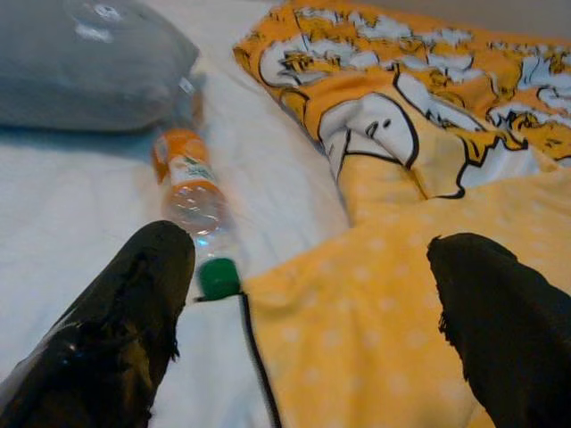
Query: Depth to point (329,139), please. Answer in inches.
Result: About 15.7 in.
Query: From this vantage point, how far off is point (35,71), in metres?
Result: About 0.335 m.
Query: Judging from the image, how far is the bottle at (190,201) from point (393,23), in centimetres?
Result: About 88.9 cm.
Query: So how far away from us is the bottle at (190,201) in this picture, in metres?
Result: About 0.300 m.
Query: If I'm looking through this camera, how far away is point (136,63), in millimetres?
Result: About 353 mm.
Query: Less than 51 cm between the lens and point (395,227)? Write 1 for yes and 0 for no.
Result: 1
